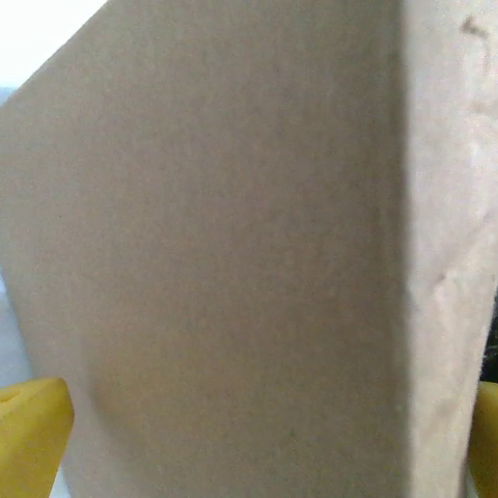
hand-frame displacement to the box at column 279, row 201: Right by 0.2 cm, up by 5.4 cm, back by 1.7 cm
